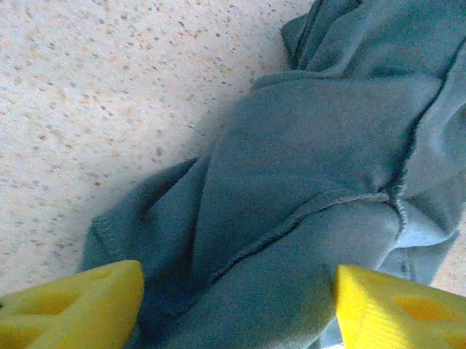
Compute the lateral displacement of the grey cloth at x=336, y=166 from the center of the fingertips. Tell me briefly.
About 4.2 cm to the right, I think.
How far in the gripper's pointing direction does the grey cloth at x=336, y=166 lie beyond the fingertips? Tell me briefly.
4.4 cm.
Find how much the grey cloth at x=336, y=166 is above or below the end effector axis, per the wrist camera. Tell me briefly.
That's 2.0 cm up, gripper frame.
